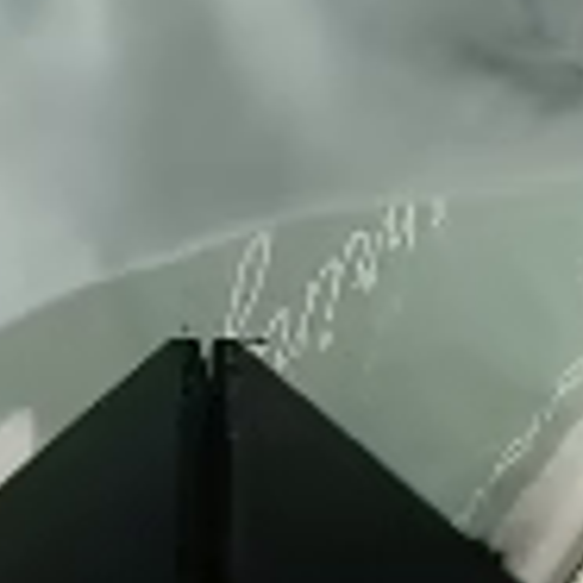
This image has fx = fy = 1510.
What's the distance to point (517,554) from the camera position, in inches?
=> 18.1 in
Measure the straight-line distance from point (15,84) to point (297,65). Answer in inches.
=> 3.1 in
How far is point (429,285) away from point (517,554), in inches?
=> 4.5 in
